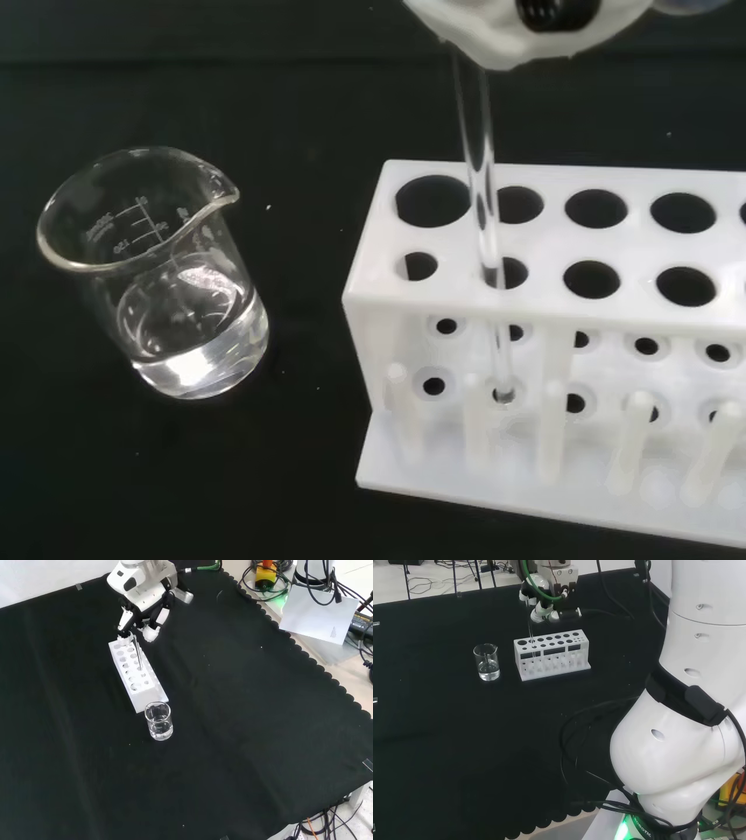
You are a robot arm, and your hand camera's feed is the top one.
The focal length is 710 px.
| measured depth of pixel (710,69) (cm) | 43.0 |
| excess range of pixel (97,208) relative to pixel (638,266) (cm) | 6.8 |
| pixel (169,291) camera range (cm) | 28.6 |
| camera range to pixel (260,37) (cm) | 52.2 |
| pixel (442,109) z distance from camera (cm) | 44.3 |
